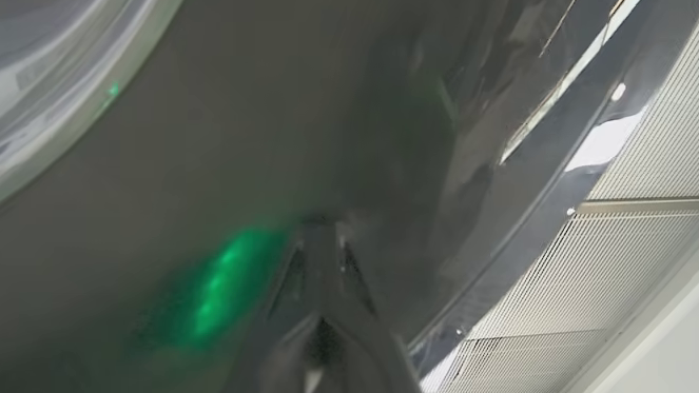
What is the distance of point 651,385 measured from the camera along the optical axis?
7.237ft

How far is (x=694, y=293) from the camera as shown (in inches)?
81.72

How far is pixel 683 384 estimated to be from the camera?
2080mm

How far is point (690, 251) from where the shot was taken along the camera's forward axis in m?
2.100

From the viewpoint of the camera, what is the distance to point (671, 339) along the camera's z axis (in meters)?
2.146
